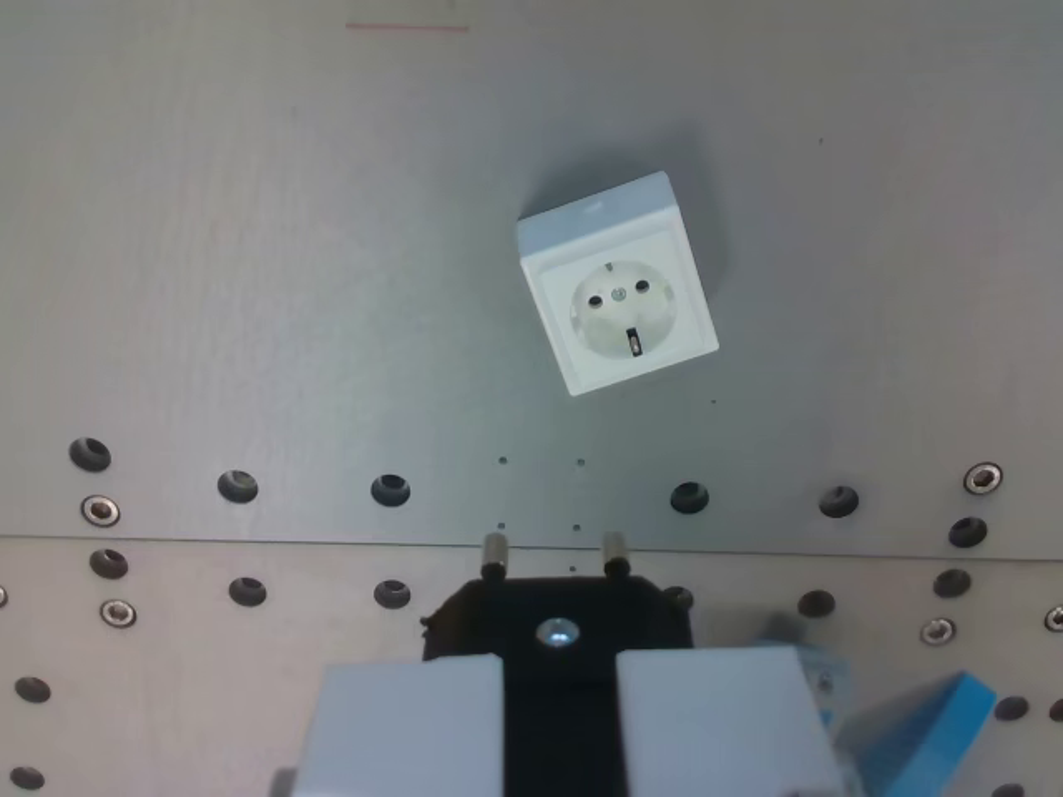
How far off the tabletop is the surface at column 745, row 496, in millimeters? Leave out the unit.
0
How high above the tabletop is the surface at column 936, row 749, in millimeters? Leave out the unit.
22
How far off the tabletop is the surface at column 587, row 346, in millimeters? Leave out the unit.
48
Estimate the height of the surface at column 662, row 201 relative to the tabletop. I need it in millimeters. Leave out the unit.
35
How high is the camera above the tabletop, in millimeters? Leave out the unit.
397
